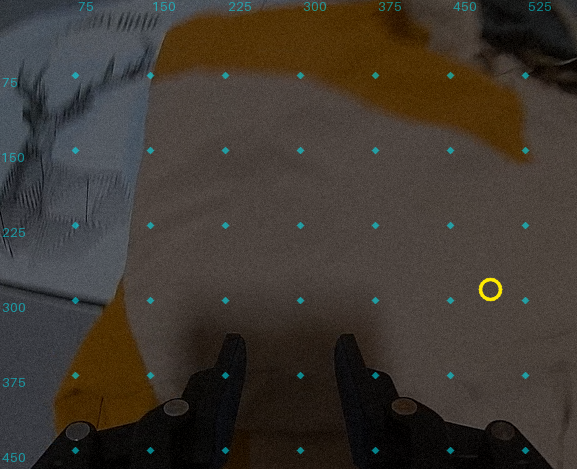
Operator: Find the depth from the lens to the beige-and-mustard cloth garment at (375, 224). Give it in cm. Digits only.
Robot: 17.0
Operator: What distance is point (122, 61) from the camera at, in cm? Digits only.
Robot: 23.0
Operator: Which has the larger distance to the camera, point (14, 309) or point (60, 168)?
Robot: point (60, 168)
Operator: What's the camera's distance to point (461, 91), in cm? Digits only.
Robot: 19.2
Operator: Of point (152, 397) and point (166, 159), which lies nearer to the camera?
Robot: point (152, 397)
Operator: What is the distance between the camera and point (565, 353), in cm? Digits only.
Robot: 15.0
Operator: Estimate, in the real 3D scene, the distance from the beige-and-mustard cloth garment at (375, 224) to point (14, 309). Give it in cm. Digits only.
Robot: 22.3
